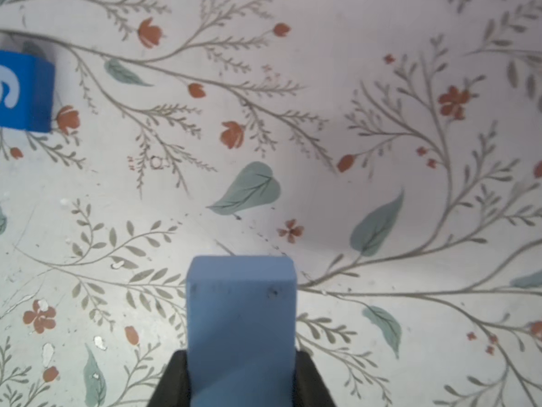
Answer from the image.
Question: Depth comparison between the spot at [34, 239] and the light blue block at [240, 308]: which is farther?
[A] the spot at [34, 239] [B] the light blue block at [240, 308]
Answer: A

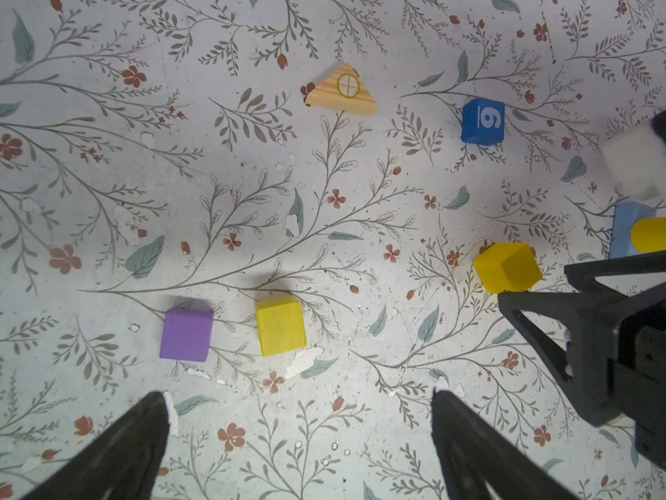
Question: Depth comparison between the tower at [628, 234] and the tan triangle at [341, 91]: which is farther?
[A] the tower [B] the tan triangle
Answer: A

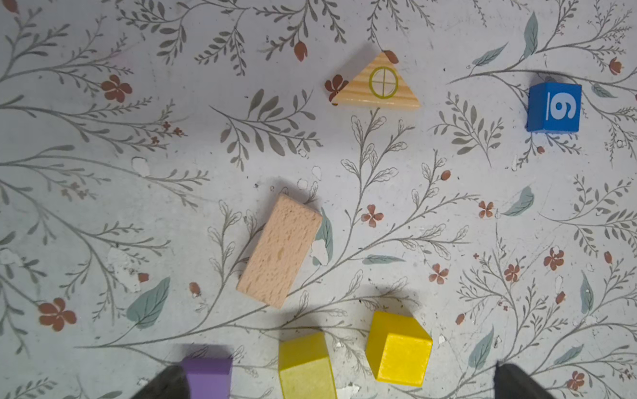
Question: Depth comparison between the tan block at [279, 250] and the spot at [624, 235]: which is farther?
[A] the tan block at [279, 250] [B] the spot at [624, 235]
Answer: B

